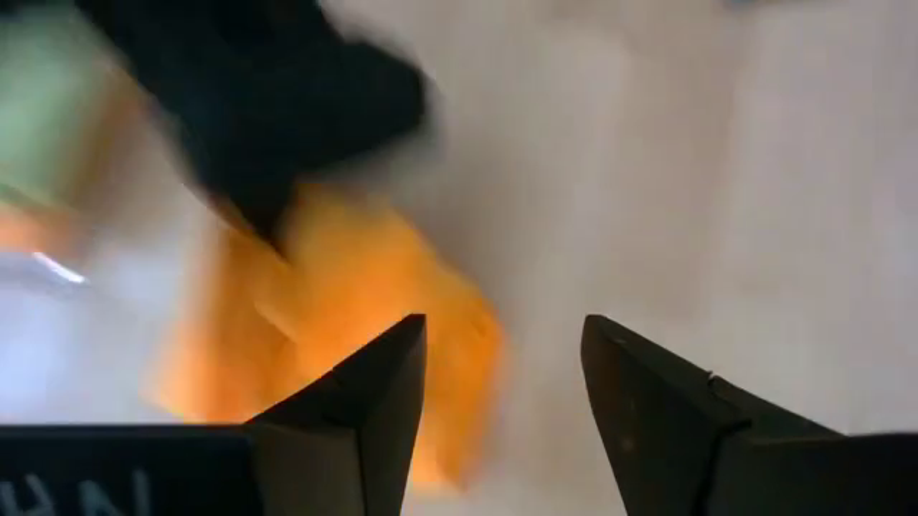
Operator: Which way should the end effector shift to line up with the orange cloth at pixel <289, 314>, left or right?
Robot: I'd say left.
Operator: If the gripper moves 7 inches in the direction it points, is it still short of the orange cloth at pixel <289, 314>, or not? Yes or no?
Robot: No
